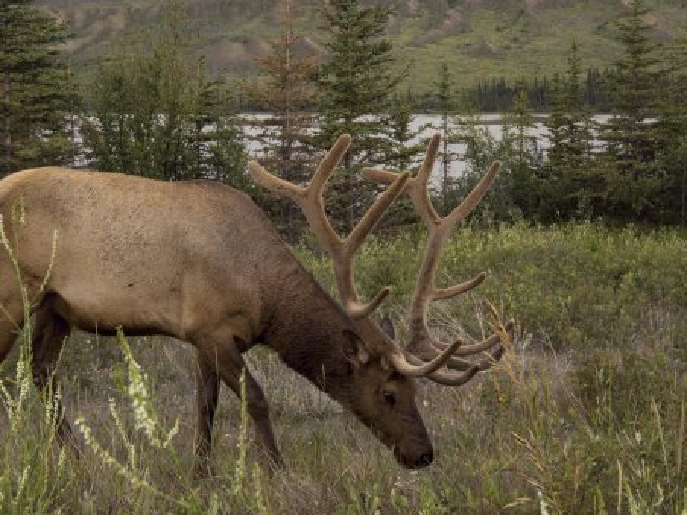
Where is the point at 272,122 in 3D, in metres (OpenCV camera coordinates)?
(-2.29, -4.39, 26.38)

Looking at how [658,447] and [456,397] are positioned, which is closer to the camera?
[658,447]

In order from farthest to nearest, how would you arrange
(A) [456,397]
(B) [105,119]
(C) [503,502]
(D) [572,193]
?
(D) [572,193], (B) [105,119], (A) [456,397], (C) [503,502]

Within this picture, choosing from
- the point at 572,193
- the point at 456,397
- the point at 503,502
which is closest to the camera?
the point at 503,502

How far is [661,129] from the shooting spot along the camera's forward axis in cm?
3380

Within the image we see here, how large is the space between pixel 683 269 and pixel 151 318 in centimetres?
787

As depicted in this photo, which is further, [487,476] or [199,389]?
[199,389]

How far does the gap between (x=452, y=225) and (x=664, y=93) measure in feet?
106

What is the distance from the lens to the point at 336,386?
4.60 m

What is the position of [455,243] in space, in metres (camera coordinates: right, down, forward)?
(1.89, -0.25, 14.31)

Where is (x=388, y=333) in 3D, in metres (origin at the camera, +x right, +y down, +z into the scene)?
(0.26, 0.44, 4.92)

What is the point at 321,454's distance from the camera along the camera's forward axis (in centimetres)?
426

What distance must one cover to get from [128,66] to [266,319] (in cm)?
2726

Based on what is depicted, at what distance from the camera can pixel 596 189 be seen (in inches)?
1365

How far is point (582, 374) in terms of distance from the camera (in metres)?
5.66

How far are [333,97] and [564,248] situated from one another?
15.7 m

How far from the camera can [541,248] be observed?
1252 cm

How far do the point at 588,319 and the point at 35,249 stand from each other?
214 inches

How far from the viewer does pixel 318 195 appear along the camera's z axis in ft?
16.5

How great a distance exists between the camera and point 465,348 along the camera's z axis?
4406 mm

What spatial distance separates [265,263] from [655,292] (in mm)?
6277

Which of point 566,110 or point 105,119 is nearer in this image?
point 105,119

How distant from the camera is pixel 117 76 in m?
29.0
